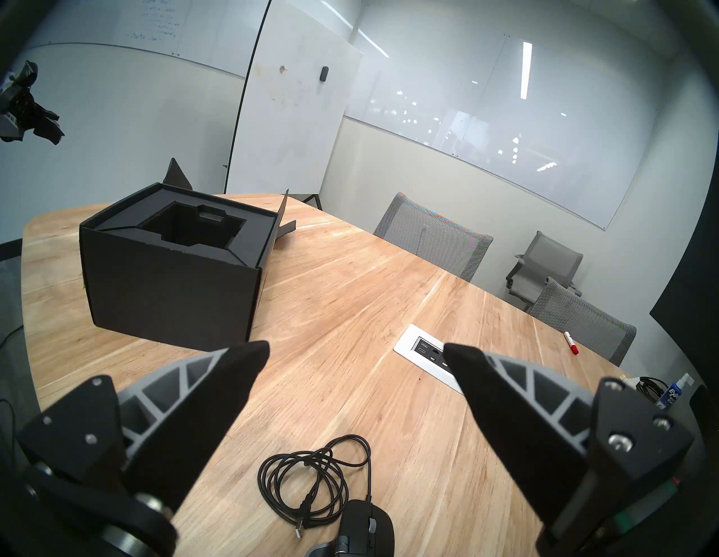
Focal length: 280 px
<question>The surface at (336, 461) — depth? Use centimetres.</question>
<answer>Depth: 28 cm.</answer>
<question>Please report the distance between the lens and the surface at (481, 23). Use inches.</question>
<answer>79 in.</answer>
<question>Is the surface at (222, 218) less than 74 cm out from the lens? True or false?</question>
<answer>true</answer>
